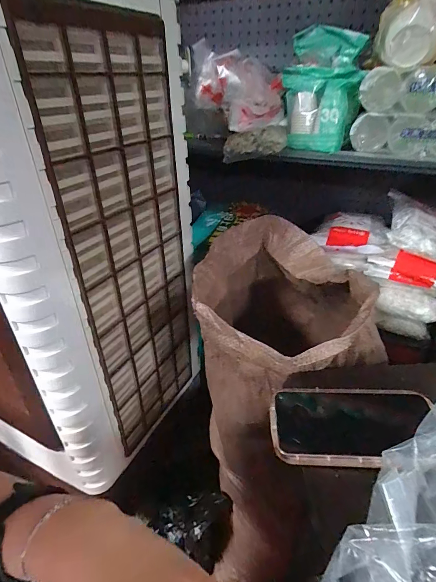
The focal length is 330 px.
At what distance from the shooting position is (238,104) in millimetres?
735

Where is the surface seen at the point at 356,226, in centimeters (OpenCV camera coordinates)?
(35.2, -16.3, 84.5)

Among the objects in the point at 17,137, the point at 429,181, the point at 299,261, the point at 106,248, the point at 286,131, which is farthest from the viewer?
the point at 429,181

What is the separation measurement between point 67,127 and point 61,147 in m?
0.026

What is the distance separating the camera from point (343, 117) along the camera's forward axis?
0.674m

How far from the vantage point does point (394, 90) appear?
24.65 inches

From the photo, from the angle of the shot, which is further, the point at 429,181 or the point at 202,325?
the point at 429,181

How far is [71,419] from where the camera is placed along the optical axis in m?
0.569

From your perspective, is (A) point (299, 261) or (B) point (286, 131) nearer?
(A) point (299, 261)

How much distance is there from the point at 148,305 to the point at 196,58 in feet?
1.994

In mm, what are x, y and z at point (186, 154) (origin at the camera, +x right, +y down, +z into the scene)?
(-63, -274, 670)

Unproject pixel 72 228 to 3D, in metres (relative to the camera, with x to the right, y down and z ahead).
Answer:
(-0.200, -0.086, 0.459)

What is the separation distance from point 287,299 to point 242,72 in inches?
21.32

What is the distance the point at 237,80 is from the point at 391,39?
12.31 inches

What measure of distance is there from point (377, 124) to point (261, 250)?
0.338m

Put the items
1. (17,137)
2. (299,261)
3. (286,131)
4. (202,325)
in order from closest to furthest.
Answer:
1. (17,137)
2. (202,325)
3. (299,261)
4. (286,131)

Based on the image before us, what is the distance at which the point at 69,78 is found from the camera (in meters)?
0.389

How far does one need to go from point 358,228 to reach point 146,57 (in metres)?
0.607

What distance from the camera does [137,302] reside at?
2.049 feet

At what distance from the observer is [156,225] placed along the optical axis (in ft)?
2.012

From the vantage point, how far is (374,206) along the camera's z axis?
94.7 cm

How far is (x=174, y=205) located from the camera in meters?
0.646
